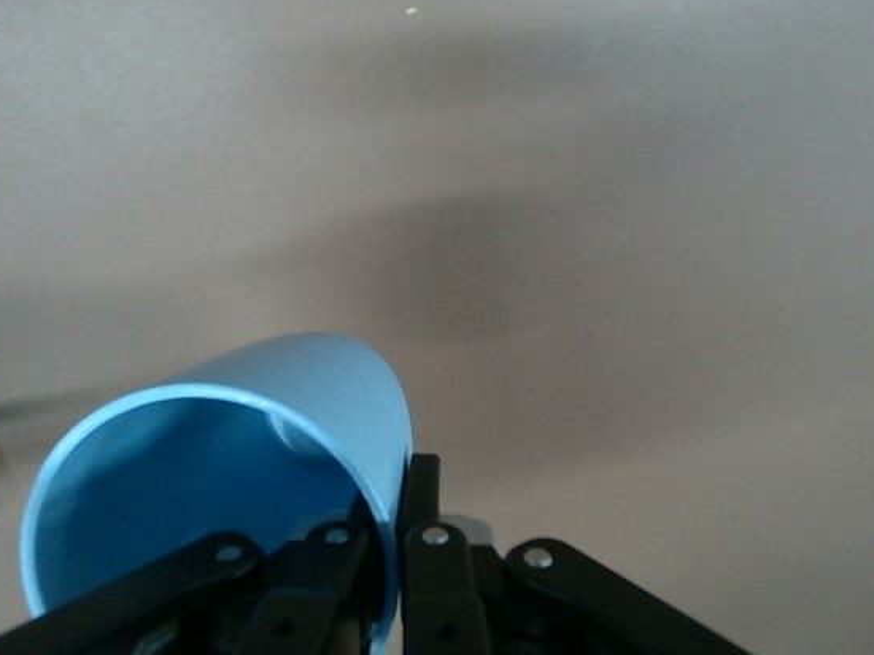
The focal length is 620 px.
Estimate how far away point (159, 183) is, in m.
0.294
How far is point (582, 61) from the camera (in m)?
0.317
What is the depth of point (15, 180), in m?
0.281
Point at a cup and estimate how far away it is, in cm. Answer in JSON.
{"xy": [231, 482], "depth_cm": 18.4}
